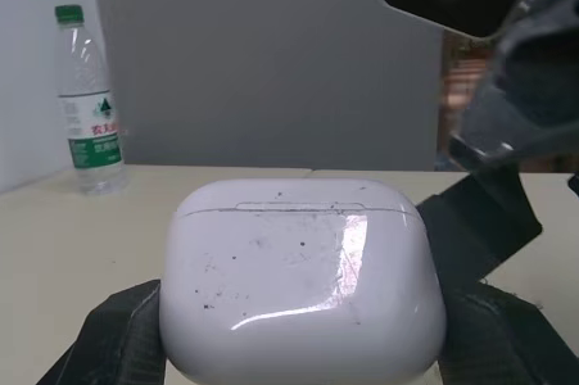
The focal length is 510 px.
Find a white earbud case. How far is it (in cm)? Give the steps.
Pixel: (303, 284)
Endpoints: (161, 285), (439, 285)
Apparent span = 439 − 161 = 278 px
Actual span ≈ 4.8 cm
Distance = focal length × actual span ÷ apparent span = 510 × 4.8 ÷ 278 = 8.8 cm
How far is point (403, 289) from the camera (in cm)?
8.2
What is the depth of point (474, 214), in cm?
10.4
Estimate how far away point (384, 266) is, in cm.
8.5
